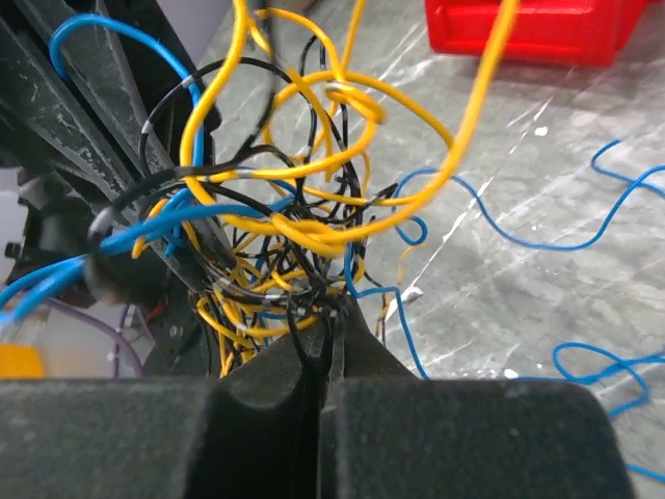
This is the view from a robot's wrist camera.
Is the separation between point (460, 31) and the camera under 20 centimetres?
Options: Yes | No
No
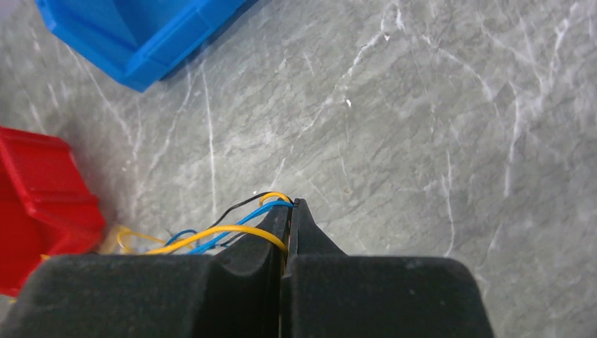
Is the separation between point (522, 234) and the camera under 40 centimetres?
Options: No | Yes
Yes
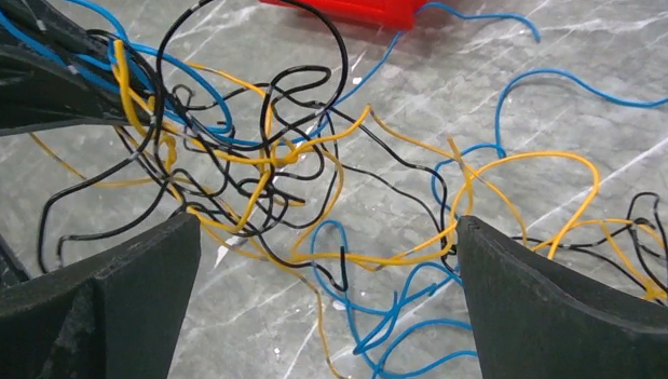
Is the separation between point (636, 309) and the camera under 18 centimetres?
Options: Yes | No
Yes
